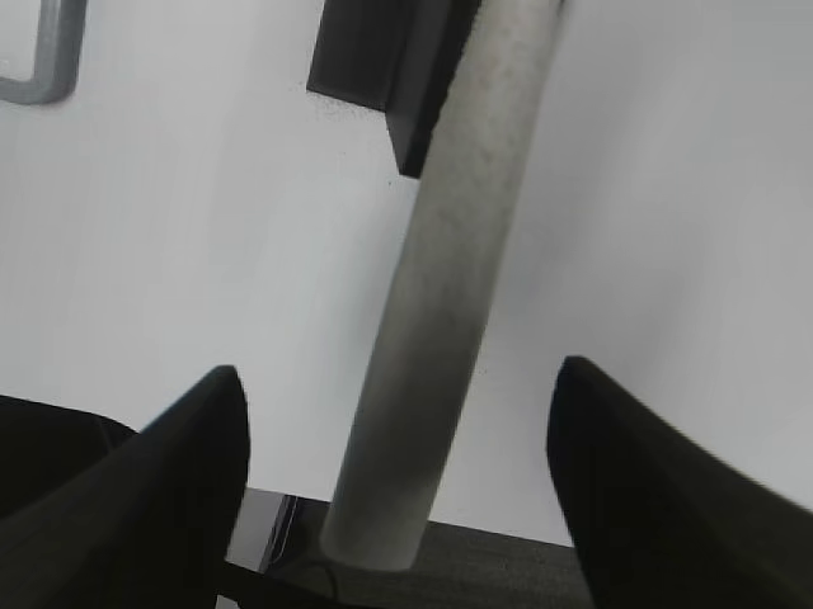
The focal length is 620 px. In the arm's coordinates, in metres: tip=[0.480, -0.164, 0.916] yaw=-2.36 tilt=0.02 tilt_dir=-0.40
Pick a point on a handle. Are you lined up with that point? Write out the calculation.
Handle: pixel (470, 227)
Going straight down, the gripper lands at: (403, 412)
Gap right in the picture ≈ 0.011 m
Gap up in the picture ≈ 0.038 m
Picture right, in the arm's axes = (cos(yaw), sin(yaw)) = (cos(-2.36), sin(-2.36)) = (-0.710, -0.704)
Picture up, in the arm's axes = (-sin(yaw), cos(yaw)) = (0.704, -0.710)
Move = gap right · picture right + gap up · picture up = 0.011 · (-0.710, -0.704) + 0.038 · (0.704, -0.710) = (0.019, -0.035) m
Goal = tip + move = (0.480, -0.164) + (0.019, -0.035) = (0.499, -0.199) m
Distance to move = √(0.019² + (-0.035)²) = 0.040 m
Lined up (within 0.02 m)? 0.040 ≥ 0.02, so no
